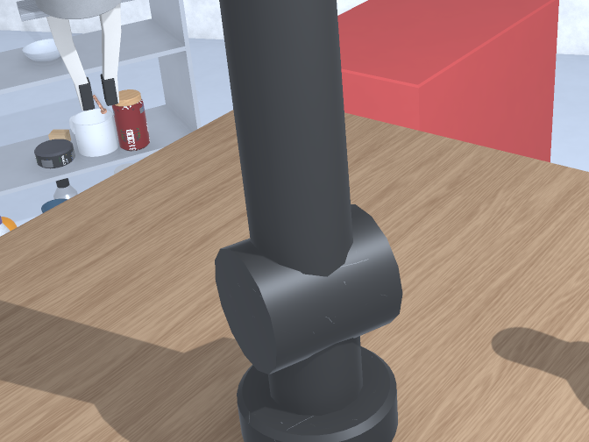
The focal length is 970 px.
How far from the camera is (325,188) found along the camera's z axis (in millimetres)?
524

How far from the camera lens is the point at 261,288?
0.54 metres

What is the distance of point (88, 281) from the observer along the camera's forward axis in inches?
32.13

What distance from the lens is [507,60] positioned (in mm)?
2056

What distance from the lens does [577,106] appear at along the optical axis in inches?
106.58

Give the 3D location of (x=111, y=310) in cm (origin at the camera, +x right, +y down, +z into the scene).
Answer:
(-14.7, 7.1, 77.7)

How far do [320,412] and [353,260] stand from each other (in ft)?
0.34

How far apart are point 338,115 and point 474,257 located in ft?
1.06

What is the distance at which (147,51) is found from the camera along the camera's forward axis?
6.806 ft

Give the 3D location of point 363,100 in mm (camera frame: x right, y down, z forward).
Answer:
(135, -237, 1901)

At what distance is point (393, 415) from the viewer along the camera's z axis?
0.61 meters

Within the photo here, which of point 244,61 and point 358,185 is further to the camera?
point 358,185

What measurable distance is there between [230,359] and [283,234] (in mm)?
203

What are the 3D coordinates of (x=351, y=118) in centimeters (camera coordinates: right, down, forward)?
(6.3, -11.2, 105.7)

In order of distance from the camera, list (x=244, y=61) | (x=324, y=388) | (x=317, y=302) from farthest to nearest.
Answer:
(x=324, y=388), (x=317, y=302), (x=244, y=61)

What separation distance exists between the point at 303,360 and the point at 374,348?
14.0 centimetres

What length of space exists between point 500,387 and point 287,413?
0.16 m

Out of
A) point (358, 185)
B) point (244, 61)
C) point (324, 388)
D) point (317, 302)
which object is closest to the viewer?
point (244, 61)

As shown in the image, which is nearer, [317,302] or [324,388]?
[317,302]

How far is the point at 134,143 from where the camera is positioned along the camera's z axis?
7.039 ft

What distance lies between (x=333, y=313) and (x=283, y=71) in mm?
147

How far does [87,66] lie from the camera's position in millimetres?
2026
